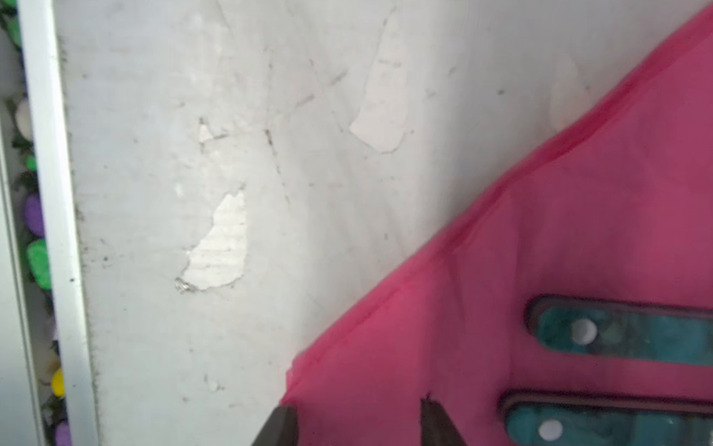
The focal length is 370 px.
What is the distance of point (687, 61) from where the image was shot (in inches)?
3.30

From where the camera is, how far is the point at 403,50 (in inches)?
3.46

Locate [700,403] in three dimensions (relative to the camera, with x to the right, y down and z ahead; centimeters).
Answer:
(9.8, 4.8, 10.6)

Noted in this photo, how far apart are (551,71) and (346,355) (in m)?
0.086

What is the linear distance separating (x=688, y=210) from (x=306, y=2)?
10.7cm

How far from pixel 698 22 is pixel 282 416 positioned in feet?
0.422

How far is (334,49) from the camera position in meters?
0.087

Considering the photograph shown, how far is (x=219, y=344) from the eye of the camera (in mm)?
104

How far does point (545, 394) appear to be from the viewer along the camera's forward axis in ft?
0.344

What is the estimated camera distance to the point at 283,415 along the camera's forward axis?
88 millimetres

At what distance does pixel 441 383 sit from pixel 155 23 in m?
0.112

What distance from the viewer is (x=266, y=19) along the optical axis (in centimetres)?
8.6

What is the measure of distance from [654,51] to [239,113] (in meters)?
0.101

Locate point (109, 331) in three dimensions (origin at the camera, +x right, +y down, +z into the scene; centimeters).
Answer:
(-6.8, 2.8, 10.2)

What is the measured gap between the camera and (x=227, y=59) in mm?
87

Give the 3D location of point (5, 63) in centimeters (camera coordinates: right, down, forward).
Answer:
(-8.9, -3.8, 9.1)

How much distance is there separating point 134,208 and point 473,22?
95mm

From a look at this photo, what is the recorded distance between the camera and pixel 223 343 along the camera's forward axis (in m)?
0.104
